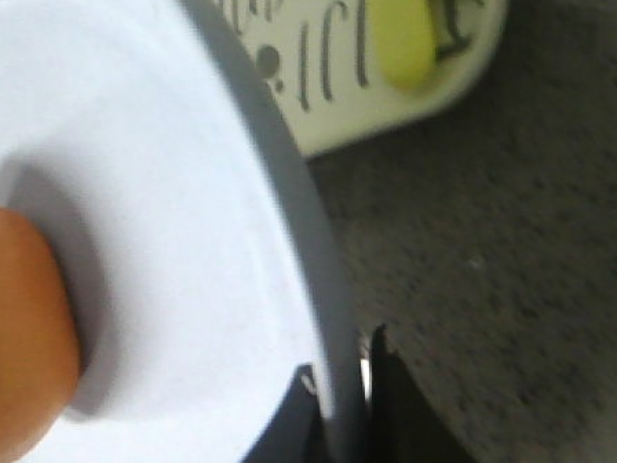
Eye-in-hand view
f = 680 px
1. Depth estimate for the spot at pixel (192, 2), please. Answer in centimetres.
9.3cm
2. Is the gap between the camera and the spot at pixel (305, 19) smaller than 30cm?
yes
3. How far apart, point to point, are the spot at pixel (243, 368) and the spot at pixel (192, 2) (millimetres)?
75mm
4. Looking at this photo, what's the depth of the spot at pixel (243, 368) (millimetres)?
140mm
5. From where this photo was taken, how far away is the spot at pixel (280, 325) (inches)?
5.1in
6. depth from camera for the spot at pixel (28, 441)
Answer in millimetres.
167mm
